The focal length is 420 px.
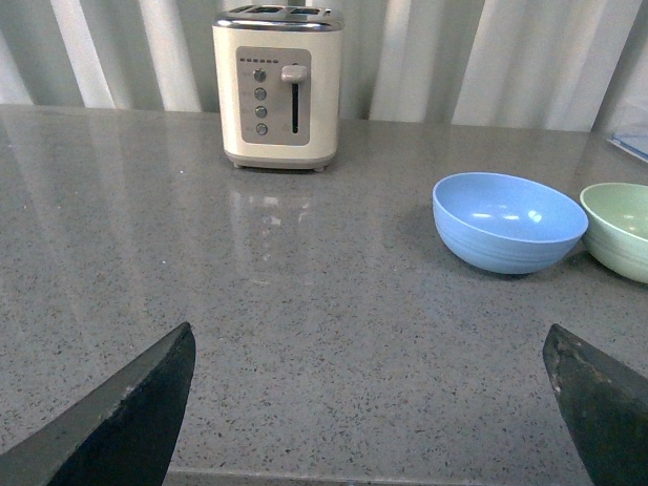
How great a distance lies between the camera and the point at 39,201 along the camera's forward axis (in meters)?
0.47

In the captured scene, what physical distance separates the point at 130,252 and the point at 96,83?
0.55 m

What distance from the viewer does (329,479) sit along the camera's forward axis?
0.718 feet

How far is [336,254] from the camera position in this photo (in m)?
0.40

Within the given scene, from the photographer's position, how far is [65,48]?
76.4cm

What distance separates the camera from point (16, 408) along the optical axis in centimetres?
24.8

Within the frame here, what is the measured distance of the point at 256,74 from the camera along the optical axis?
1.577 ft

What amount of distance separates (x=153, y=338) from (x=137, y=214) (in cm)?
20.2

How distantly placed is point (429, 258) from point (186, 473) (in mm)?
270

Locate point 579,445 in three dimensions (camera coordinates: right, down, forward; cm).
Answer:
(5.5, 4.3, 8.8)

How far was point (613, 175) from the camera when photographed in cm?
60.7

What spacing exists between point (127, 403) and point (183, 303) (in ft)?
0.90

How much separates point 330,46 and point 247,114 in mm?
124

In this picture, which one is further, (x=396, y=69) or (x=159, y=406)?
(x=396, y=69)

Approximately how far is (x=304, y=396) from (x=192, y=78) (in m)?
0.69

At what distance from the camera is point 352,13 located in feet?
2.34

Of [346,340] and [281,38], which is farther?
[281,38]

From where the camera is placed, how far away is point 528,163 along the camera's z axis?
0.63 m

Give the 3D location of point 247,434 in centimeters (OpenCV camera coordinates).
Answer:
(-4.4, 11.0, 23.9)

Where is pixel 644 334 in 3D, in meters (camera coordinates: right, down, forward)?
(0.249, 0.071, 0.320)

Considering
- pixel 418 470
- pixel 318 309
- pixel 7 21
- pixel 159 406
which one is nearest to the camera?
pixel 159 406

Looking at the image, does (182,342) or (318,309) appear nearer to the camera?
(182,342)

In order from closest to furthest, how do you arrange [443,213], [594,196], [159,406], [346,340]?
[159,406], [346,340], [443,213], [594,196]
